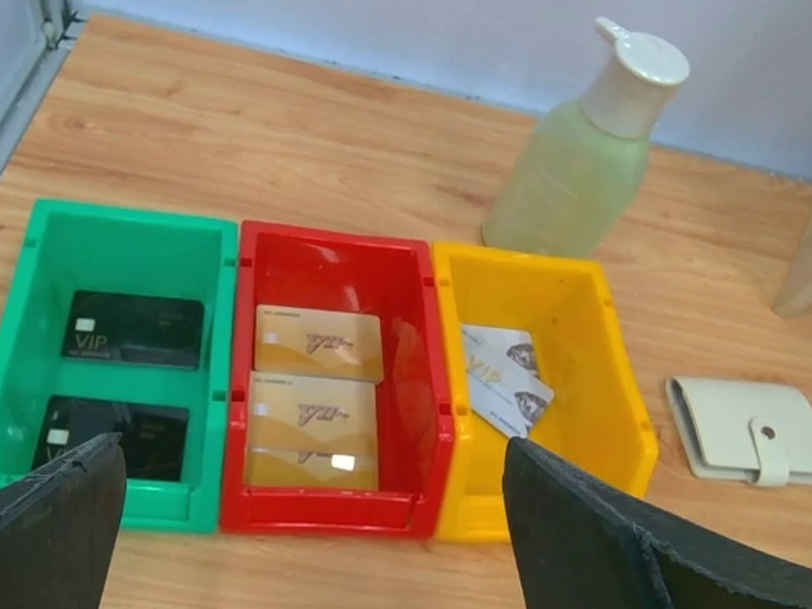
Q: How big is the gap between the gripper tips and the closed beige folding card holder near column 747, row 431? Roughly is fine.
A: roughly 0.44 metres
